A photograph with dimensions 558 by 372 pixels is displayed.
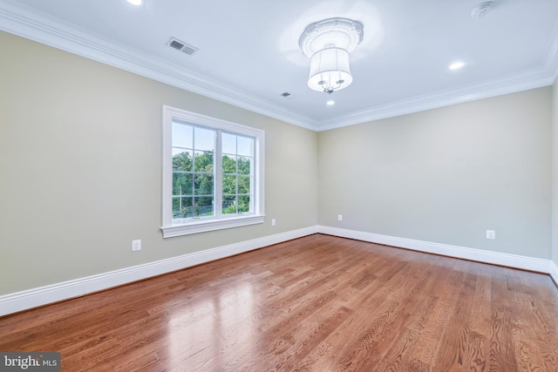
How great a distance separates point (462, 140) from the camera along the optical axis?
333cm

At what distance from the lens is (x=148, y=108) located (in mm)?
2633

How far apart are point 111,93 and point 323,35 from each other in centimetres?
229

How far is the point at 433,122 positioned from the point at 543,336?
297cm

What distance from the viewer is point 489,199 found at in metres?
3.13

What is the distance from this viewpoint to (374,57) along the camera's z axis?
2.52 meters

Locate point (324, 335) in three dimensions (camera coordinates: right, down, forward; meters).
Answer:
(0.34, 1.10, 1.62)

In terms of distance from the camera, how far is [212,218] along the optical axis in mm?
3336

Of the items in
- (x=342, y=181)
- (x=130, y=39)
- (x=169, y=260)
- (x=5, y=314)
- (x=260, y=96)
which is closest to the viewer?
(x=5, y=314)

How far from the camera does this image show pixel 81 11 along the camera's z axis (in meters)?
1.91

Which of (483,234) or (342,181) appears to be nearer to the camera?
(483,234)

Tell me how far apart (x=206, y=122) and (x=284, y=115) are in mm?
1675

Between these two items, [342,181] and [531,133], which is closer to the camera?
[531,133]

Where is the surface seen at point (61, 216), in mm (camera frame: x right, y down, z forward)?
(-2057, 288, 2086)

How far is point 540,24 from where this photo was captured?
2.00m

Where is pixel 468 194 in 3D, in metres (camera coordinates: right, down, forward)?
(2.82, 0.13, 3.28)

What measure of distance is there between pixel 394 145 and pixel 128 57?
412 cm

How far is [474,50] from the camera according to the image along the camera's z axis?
2.40 metres

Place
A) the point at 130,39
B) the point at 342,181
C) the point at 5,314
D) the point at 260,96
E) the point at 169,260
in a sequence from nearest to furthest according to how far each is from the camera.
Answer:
the point at 5,314, the point at 130,39, the point at 169,260, the point at 260,96, the point at 342,181

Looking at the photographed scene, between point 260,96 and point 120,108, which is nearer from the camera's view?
point 120,108

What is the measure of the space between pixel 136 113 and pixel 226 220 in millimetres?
1795

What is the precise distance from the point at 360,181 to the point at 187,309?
3.67 m

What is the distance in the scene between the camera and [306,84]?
128 inches
